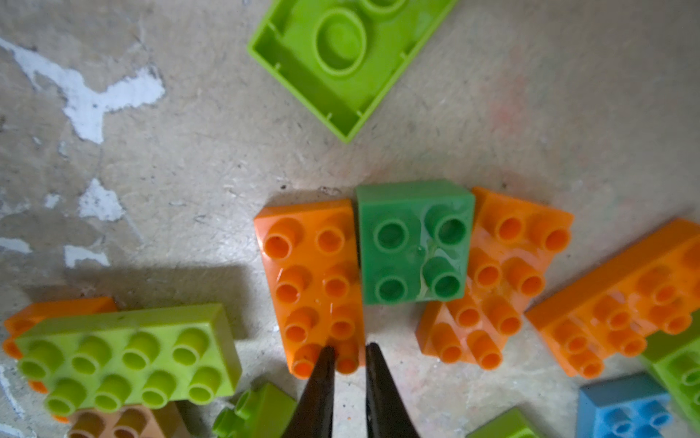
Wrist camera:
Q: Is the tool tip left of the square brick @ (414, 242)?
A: Yes.
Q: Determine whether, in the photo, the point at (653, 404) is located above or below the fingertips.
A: Below.
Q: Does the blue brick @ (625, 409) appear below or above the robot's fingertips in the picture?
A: Below.
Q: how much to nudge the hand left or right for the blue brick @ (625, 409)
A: Right by 12.6 centimetres.
